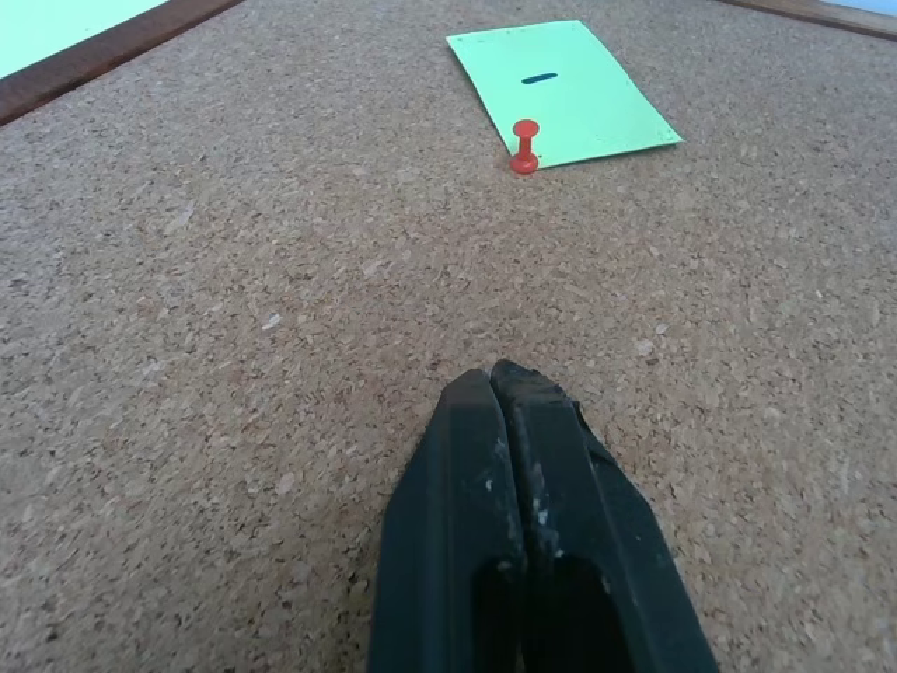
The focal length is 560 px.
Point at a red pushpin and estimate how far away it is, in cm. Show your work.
Location: (524, 161)
Edge pixels: (523, 173), (525, 120)
Size in pixels = √((525 - 523)² + (173 - 120)²) = 53 px
Physical size ≈ 1.3 cm
Depth = focal length · physical size / size in pixels = 560 · 1.3 / 53 = 13.7 cm
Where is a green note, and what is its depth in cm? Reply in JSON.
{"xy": [550, 73], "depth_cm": 17.9}
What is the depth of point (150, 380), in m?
0.103
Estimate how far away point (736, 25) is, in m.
0.214
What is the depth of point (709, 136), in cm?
16.3
